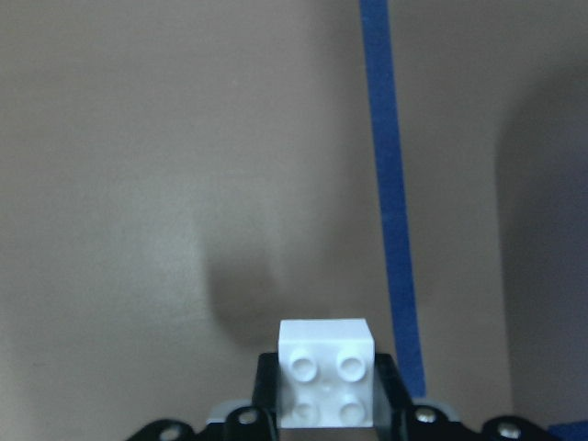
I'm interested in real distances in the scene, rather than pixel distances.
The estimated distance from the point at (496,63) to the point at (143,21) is 14.3 cm.
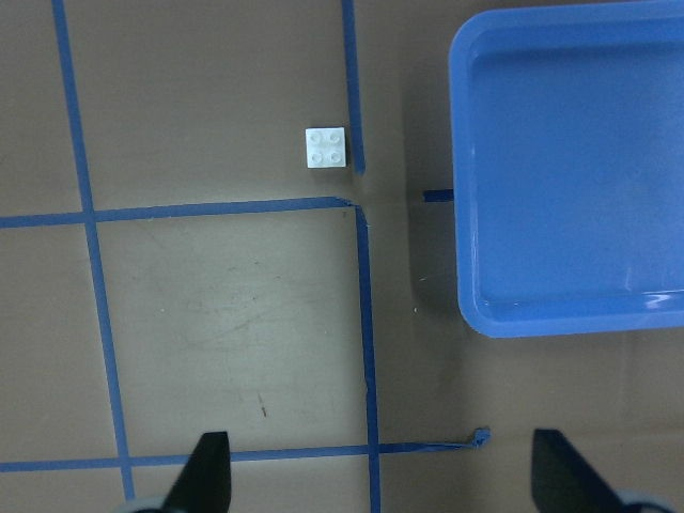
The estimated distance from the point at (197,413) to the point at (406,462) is 20.8 cm.
